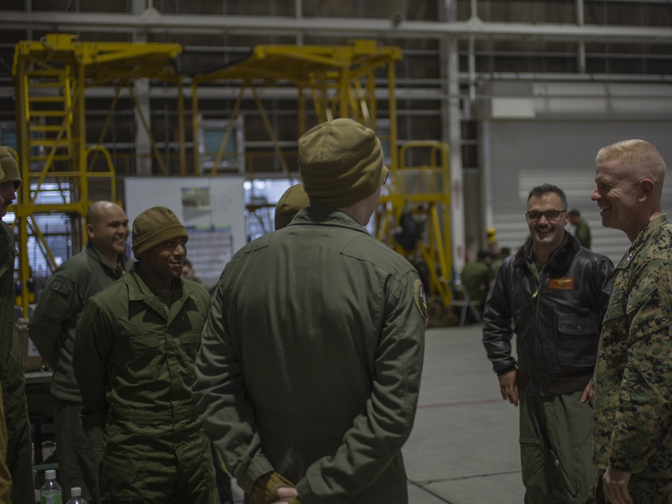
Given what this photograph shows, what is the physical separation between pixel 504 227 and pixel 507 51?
4.94 meters

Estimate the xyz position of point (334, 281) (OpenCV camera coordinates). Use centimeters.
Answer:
(0, 8, 240)

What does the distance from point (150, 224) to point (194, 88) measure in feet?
48.7

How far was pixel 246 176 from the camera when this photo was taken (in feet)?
61.0

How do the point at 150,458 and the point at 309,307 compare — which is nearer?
the point at 309,307

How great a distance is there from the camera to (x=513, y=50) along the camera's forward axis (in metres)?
23.1

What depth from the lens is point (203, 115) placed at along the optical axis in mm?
21441

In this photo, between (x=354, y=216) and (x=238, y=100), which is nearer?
(x=354, y=216)

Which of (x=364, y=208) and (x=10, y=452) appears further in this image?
(x=10, y=452)

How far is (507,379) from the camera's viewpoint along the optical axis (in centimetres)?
465

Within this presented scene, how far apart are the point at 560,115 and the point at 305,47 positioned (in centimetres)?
925

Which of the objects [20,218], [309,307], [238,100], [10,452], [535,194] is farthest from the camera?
[238,100]

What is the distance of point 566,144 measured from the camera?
23.4 m

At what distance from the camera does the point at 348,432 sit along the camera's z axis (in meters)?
2.33

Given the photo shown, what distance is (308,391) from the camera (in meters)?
2.42

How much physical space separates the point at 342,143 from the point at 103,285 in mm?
3208

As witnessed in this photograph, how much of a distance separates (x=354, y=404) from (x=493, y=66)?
71.6 ft

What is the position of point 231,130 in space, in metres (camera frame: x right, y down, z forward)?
(-2.70, -3.15, 21.62)

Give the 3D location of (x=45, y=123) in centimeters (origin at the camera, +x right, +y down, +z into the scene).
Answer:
(-725, -321, 2092)

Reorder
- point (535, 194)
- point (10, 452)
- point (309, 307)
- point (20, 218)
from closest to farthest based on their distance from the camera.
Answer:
point (309, 307) < point (10, 452) < point (535, 194) < point (20, 218)

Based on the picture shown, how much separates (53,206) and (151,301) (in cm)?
1169

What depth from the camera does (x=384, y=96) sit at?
22094 mm

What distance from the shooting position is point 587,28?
22.9 meters
